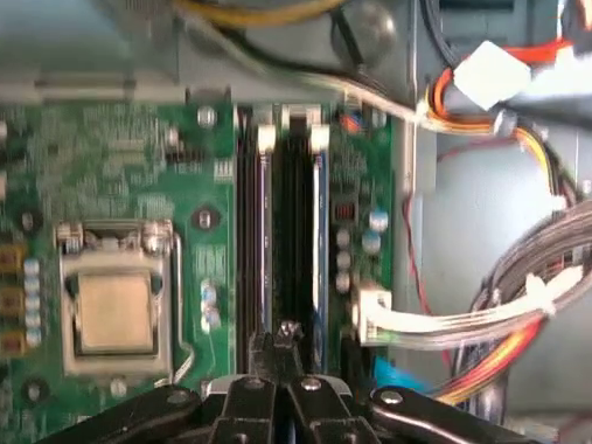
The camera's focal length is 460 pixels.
### Would lifting the CPU socket straight up in the picture leave it on the left side of the image?
1: yes 2: no
1

### Swinging the camera left or right would put the CPU socket closer to the centre of view. Which is it?
1: left 2: right
1

